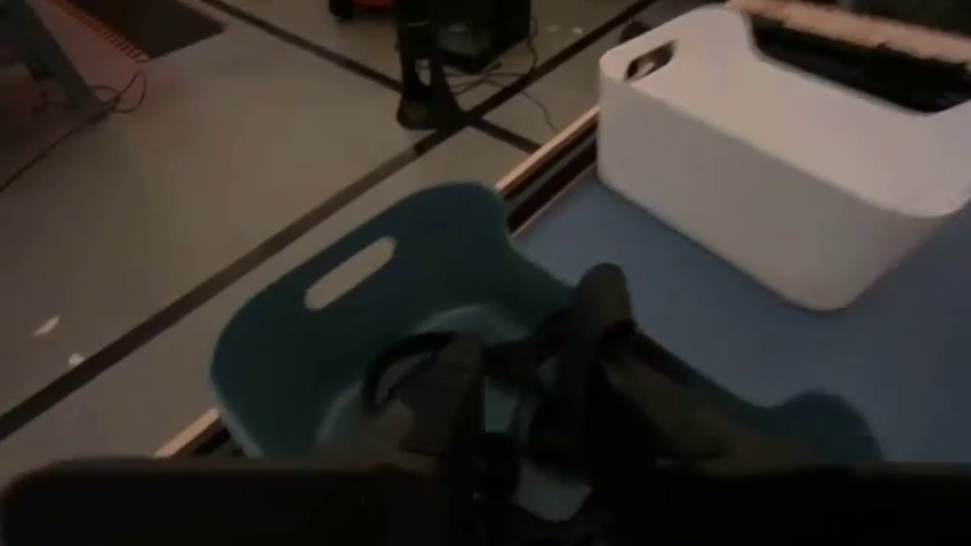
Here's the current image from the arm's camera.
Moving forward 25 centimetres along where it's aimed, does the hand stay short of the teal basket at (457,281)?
no
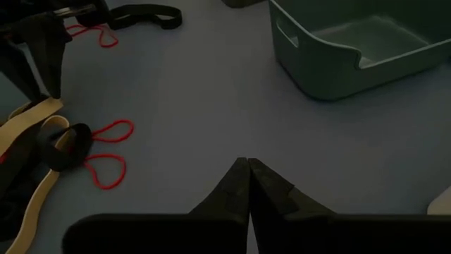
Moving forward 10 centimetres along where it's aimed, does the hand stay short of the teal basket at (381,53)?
yes
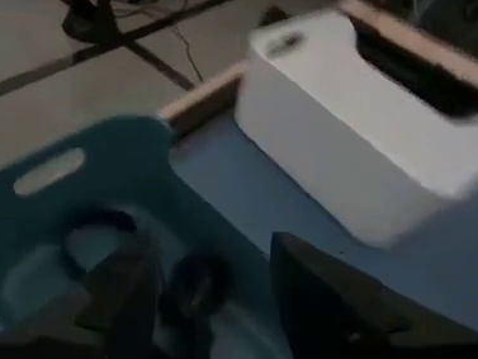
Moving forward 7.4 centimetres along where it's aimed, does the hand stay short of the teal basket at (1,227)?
yes
